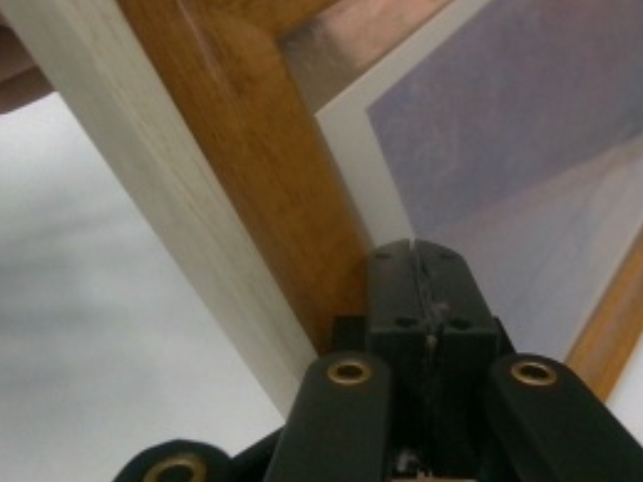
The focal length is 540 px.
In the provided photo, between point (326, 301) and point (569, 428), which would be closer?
point (569, 428)

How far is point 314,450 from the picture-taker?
0.058m

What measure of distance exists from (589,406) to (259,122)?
66 mm

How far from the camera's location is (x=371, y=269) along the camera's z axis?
0.350ft

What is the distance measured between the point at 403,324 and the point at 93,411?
185 mm

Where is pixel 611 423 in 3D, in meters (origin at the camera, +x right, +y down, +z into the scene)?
(0.033, 0.021, 0.059)

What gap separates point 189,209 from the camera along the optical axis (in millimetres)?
80

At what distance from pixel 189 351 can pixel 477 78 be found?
0.534ft

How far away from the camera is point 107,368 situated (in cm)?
23.6

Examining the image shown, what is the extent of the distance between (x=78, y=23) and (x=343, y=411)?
71 mm

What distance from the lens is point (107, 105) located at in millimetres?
76

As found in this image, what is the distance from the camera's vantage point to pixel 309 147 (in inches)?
4.09

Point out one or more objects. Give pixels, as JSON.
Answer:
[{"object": "glass", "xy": [552, 125]}]

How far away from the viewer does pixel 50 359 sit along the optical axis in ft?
0.796

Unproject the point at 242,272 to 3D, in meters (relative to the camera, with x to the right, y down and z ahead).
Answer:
(-0.012, 0.005, 0.086)

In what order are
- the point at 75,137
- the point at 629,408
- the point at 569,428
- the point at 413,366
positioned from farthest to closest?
the point at 75,137 → the point at 629,408 → the point at 413,366 → the point at 569,428

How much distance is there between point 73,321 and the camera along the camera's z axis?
255 millimetres

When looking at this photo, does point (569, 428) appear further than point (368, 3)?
No
